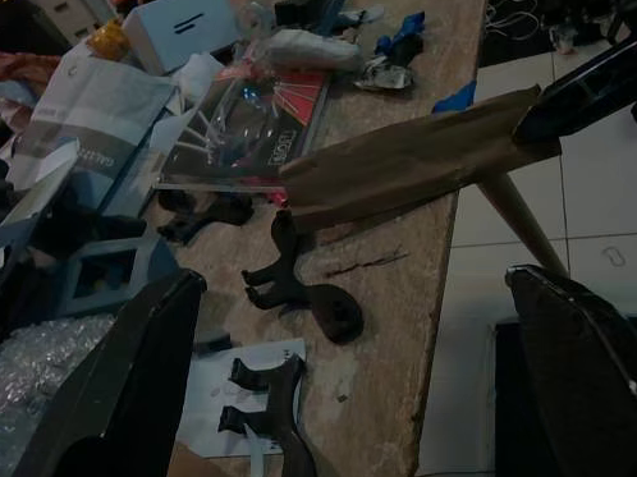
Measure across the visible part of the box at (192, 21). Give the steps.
Physical size ≈ 11.6 cm
Opposite edges: (133, 48), (230, 5)
Size in pixels = √((230 − 133)² + (48 − 5)²) = 106 px
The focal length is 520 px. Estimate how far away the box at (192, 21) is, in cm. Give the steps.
Depth = focal length × physical size ÷ size in pixels = 520 × 11.6 ÷ 106 = 56.9 cm
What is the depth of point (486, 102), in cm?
28.8
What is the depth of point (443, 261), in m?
0.259
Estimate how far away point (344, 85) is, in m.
0.429
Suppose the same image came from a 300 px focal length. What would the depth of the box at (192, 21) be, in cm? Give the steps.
Depth = focal length × physical size ÷ size in pixels = 300 × 11.6 ÷ 106 = 32.8 cm
